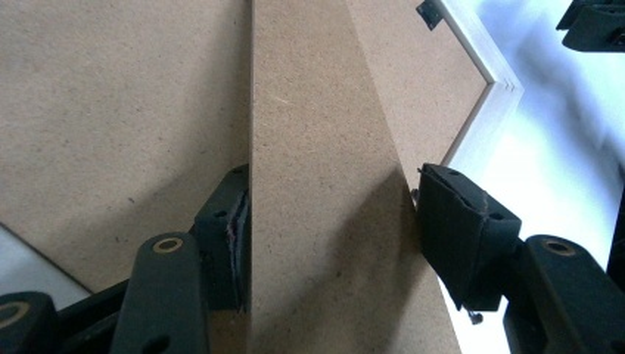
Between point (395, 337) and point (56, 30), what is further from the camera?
point (56, 30)

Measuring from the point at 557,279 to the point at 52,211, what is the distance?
122 millimetres

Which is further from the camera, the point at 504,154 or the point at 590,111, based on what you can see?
the point at 590,111

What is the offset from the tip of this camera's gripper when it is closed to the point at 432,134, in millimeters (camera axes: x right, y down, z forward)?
(52, -24, 55)

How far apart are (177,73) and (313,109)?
0.045 m

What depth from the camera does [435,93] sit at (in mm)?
171

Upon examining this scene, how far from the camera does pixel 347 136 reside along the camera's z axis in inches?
3.64

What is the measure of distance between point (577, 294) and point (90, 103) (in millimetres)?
128

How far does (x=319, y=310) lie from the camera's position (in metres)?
0.069

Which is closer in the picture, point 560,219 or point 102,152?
point 102,152

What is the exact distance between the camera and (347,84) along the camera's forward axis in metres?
0.102

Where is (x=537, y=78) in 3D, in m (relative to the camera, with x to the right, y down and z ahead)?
(0.181, -0.079, 0.255)

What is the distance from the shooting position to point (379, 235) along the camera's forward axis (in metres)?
0.081

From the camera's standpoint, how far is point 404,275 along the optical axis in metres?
0.079

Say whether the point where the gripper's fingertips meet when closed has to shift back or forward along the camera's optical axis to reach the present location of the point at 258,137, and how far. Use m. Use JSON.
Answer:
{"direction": "back", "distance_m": 0.027}

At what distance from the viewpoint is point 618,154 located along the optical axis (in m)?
0.312

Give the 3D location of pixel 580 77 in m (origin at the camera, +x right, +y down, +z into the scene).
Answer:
(0.249, -0.093, 0.296)

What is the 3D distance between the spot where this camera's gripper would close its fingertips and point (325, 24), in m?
0.057

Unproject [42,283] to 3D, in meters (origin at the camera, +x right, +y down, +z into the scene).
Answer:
(-0.071, 0.028, 0.083)

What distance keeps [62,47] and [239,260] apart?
87 mm

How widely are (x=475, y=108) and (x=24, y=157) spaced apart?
0.672 ft

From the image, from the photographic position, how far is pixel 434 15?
181 millimetres

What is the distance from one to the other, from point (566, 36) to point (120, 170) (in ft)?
0.778

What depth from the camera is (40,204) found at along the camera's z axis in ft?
0.295

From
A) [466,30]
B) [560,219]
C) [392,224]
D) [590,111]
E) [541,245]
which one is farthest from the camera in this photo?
[590,111]

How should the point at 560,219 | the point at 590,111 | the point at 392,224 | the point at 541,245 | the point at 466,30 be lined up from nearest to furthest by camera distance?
the point at 541,245 < the point at 392,224 < the point at 466,30 < the point at 560,219 < the point at 590,111

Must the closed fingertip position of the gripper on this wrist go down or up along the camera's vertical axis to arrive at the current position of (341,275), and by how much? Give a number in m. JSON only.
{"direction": "down", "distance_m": 0.021}
